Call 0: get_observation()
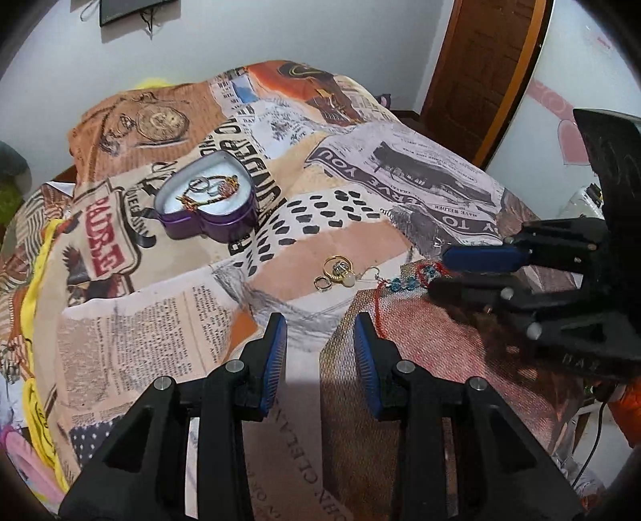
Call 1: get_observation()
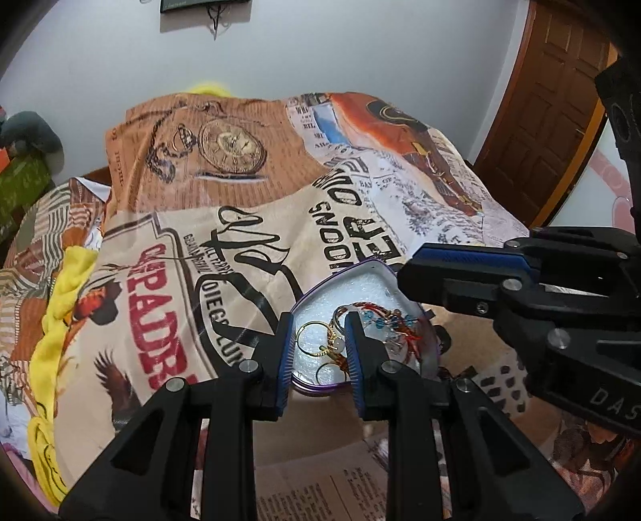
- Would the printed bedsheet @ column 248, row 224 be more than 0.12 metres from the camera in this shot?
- yes
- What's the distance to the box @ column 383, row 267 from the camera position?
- around 0.172 metres
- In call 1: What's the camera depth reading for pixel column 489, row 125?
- around 1.463 metres
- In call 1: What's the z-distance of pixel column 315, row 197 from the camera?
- around 0.263 metres
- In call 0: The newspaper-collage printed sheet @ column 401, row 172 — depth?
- around 0.270 metres
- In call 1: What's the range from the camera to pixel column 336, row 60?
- around 0.956 metres
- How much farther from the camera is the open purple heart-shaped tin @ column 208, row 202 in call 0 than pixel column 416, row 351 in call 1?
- 0.056 metres
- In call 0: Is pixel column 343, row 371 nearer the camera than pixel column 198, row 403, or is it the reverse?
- pixel column 198, row 403
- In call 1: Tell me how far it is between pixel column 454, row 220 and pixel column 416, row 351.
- around 0.190 metres
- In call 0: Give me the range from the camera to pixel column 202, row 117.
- around 0.460 metres
